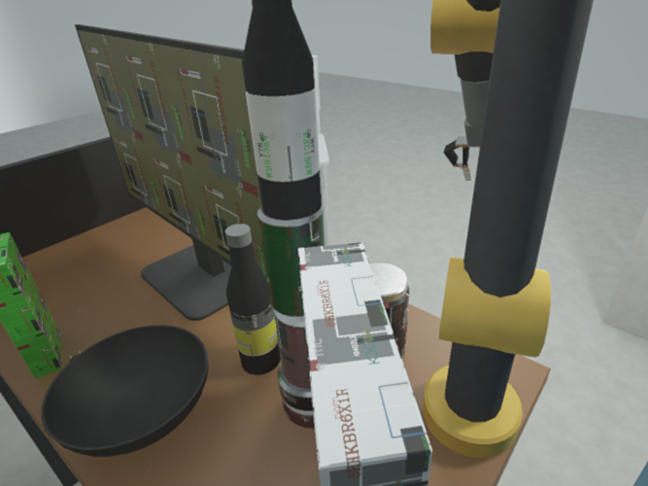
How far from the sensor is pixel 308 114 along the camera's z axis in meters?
0.367

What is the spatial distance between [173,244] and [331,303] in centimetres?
74.8

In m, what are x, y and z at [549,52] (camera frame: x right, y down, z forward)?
(0.179, -0.150, 0.327)

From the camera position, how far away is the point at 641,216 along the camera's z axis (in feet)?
7.519

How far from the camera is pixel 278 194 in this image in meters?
0.397

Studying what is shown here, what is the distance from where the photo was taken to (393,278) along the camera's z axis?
58.9 centimetres

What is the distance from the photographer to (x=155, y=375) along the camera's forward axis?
64.3cm

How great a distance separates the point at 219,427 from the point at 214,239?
0.978ft

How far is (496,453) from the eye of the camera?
19.91 inches

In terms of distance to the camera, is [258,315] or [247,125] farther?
[258,315]

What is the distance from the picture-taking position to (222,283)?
2.683ft

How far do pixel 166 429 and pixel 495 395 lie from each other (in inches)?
15.16

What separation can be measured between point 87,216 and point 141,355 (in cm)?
51.5

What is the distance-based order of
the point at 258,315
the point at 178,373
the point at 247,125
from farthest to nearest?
the point at 178,373, the point at 258,315, the point at 247,125

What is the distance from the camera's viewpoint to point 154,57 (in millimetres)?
621

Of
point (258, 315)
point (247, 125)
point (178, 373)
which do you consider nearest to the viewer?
point (247, 125)

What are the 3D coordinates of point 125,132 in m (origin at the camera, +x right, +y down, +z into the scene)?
(-0.374, -0.209, 0.831)

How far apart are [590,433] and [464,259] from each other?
1.176 meters

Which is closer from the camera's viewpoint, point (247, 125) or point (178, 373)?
point (247, 125)

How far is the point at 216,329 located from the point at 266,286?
0.197 meters

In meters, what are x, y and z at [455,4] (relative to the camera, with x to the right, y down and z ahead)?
(0.144, -0.262, 0.458)

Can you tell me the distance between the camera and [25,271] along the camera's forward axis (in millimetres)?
655
